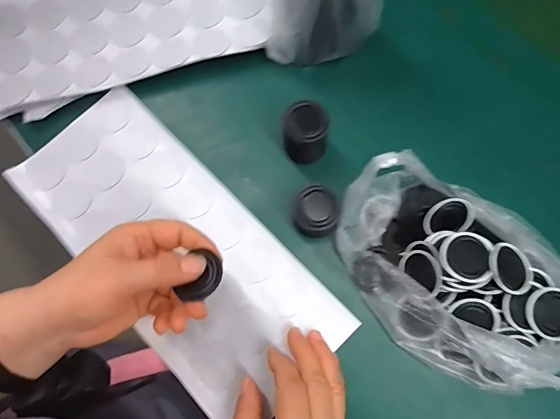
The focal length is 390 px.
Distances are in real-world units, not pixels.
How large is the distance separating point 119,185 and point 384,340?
286 mm

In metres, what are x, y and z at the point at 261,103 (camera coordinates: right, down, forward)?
(-0.018, -0.102, 0.380)

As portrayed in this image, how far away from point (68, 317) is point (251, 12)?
33.1 cm

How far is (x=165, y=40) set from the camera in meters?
0.40

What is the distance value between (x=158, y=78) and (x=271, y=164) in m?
0.14

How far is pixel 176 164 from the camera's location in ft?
1.24

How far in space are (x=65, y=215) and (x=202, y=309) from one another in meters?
0.19

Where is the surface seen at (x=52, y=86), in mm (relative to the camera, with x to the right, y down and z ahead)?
(-230, -125, 396)

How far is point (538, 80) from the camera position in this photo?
40.4 cm

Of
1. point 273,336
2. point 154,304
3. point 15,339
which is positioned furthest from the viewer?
point 273,336

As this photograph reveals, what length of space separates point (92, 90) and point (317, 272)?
0.29m

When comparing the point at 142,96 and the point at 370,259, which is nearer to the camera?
the point at 370,259

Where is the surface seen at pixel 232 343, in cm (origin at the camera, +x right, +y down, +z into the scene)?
(-4.0, 11.5, 33.6)

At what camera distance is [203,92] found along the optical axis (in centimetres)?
39.1

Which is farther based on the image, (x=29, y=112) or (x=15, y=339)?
(x=29, y=112)

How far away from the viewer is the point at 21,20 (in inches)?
16.37

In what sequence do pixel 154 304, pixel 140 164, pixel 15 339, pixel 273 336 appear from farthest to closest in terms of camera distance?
pixel 140 164, pixel 273 336, pixel 154 304, pixel 15 339

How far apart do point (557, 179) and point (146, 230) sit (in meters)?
0.39

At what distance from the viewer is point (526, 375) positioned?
0.838 feet

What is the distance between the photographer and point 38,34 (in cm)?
41.3

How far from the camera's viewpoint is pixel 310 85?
0.39 m

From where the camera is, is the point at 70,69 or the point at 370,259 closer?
the point at 370,259

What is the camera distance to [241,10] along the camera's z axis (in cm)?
40.7
